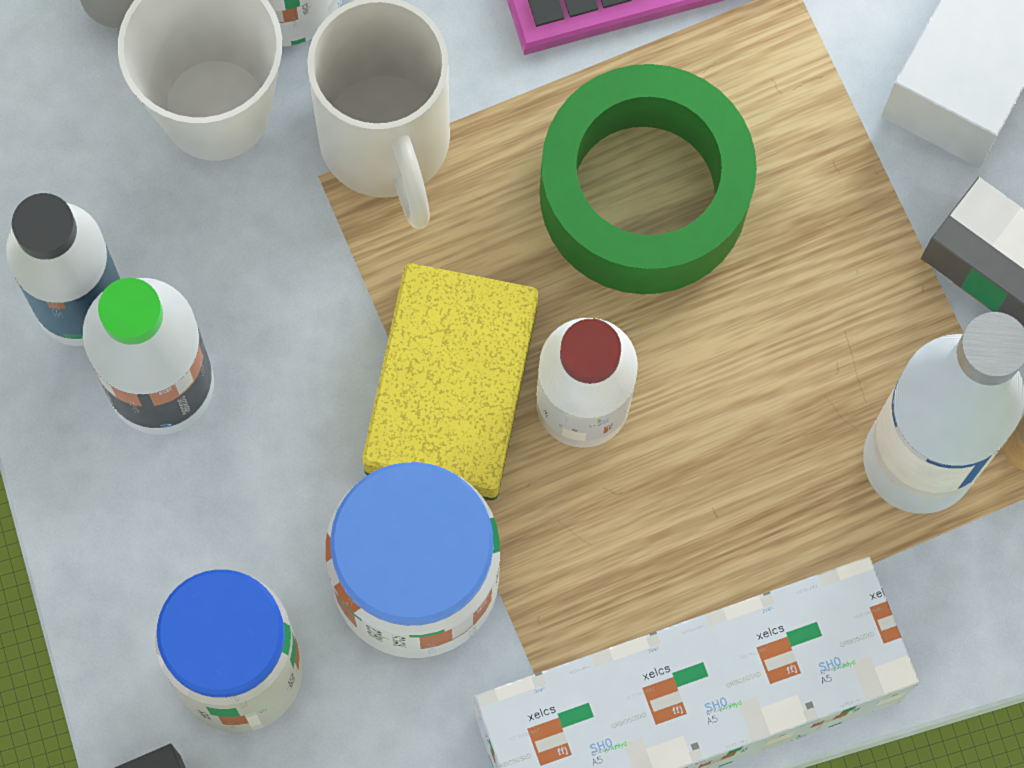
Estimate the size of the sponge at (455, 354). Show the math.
True span ≈ 10.3 cm
Edge pixels: (432, 464), (472, 275)
Span in the image = √((472 - 432)² + (464 - 275)²) = 193 px
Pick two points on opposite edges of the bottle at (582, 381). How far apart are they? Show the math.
True span ≈ 4.8 cm
Edge pixels: (538, 376), (633, 388)
Span in the image = √((633 - 538)² + (388 - 376)²) = 96 px
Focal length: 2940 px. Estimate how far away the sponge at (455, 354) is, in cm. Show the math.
Depth = focal length · true span / span in the image = 2940 · 10.3 / 193 = 156.9 cm
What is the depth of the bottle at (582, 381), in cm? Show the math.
Depth = focal length · true span / span in the image = 2940 · 4.8 / 96 = 147.0 cm
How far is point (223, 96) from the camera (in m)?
1.59
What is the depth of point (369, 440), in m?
1.51
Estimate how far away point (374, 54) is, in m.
1.56
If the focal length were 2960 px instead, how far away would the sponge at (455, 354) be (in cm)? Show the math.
Depth = focal length · true span / span in the image = 2960 · 10.3 / 193 = 158.0 cm
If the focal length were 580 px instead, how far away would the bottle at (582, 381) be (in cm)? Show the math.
Depth = focal length · true span / span in the image = 580 · 4.8 / 96 = 29.0 cm
